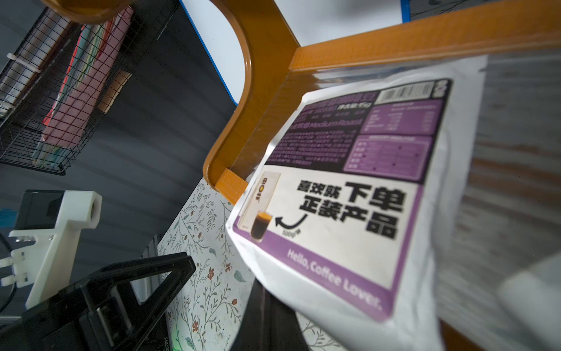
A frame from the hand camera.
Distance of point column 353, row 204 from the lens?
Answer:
7.1 centimeters
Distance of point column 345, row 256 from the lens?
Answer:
6.6 centimeters
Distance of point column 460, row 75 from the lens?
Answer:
8.0 centimeters
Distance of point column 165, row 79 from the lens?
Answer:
46.5 centimeters
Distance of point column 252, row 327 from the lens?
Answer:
6.3 centimeters
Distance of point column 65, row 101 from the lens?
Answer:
28.4 centimeters
